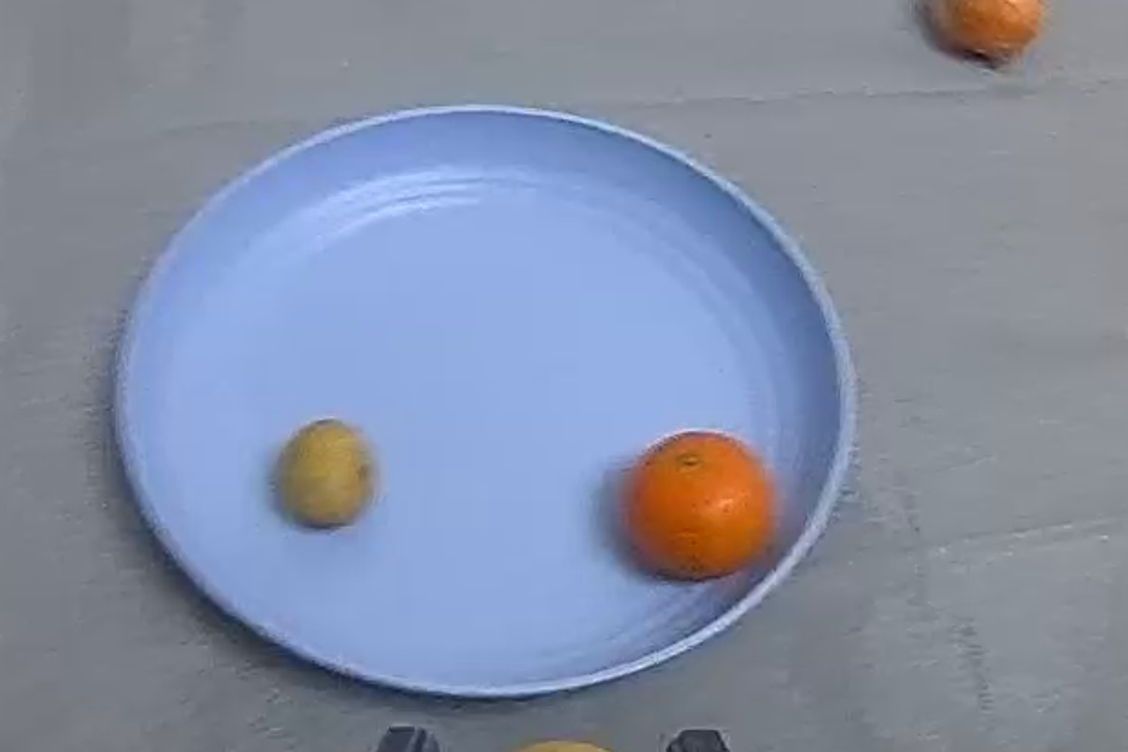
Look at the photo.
### The orange at (694, 503) vs the blue plate at (521, 296): which is smaller in real life?
The orange.

### To bring the orange at (694, 503) over to the blue plate at (521, 296), does the robot need to move it down or up in the image?
Up.

### Left or right: which way does the blue plate at (521, 296) travel to reach the orange at (694, 503) in this shot?
Right.

